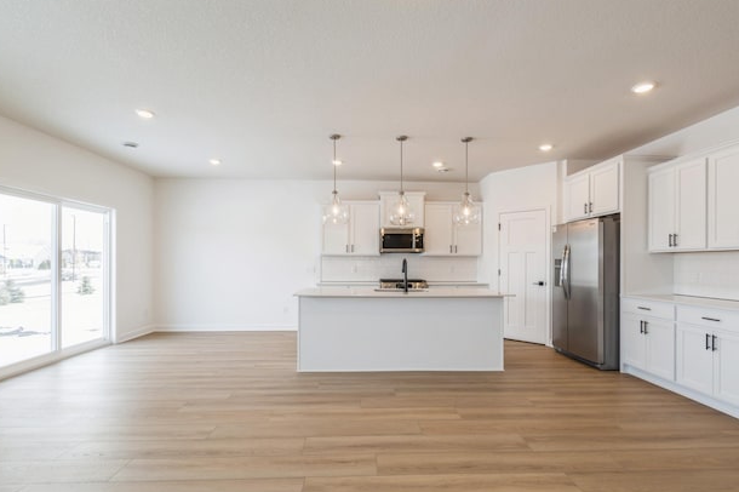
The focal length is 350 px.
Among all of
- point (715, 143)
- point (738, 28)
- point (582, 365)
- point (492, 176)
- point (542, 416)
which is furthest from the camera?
point (492, 176)

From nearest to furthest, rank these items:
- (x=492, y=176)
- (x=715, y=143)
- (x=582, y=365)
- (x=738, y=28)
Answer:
(x=738, y=28) → (x=715, y=143) → (x=582, y=365) → (x=492, y=176)

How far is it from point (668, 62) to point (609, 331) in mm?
2822

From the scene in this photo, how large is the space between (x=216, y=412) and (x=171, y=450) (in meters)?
0.59

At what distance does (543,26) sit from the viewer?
2.14 metres

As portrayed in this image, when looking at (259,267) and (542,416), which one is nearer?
(542,416)

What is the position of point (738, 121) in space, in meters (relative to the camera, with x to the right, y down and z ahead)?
(3.48, -1.17, 3.32)

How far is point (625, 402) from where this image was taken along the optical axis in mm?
3107

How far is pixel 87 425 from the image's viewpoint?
8.80 feet

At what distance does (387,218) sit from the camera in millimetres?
6016

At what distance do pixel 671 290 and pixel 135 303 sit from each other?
24.5 feet

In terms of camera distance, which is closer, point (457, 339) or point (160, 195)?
point (457, 339)

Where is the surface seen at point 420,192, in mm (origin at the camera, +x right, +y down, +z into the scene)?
(913, -956, 6253)

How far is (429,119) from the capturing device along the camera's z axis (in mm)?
3586

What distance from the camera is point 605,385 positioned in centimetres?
353

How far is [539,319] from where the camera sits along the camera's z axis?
17.1 feet

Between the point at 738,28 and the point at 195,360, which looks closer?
the point at 738,28

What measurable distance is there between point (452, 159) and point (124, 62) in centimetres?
386

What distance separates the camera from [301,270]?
20.8ft

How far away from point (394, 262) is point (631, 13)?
4.74 meters

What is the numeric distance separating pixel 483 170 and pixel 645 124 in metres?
2.23

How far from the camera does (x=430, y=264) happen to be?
6368 millimetres

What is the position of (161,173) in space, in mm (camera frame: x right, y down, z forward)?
(-3517, -1219, 5982)
